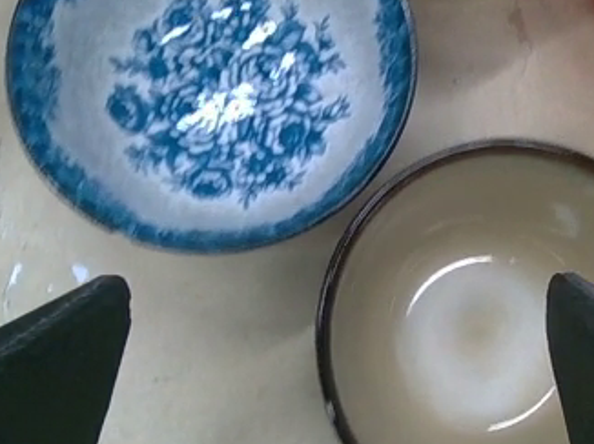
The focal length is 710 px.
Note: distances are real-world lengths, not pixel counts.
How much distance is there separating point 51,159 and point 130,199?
0.03 meters

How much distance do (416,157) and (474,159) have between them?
59mm

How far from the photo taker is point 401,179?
198 mm

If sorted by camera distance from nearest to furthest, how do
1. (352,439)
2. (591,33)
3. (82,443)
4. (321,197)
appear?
(82,443) → (352,439) → (321,197) → (591,33)

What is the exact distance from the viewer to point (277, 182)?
241 millimetres

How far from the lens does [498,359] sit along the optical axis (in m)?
0.24

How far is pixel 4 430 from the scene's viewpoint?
104 millimetres

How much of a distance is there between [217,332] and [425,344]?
0.07m

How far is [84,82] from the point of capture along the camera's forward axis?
0.773 feet

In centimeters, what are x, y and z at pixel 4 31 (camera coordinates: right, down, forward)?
(-10.8, -7.1, 27.1)

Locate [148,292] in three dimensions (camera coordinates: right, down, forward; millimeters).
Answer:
(-51, 24, 254)

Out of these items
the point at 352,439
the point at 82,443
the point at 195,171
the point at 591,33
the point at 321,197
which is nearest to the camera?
the point at 82,443

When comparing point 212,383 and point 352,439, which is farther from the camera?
point 212,383

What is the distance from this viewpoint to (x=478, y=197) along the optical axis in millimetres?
216

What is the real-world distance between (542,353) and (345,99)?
112 mm

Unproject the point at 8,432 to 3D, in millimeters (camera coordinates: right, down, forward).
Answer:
(-40, 29, 105)

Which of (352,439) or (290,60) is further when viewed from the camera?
(290,60)

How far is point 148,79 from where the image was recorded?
251mm

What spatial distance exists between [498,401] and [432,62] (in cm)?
12.6

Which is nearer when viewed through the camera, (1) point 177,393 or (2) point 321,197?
(2) point 321,197

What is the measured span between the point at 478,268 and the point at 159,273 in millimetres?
111

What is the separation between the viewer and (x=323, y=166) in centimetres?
23.4

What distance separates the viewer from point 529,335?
9.60 inches
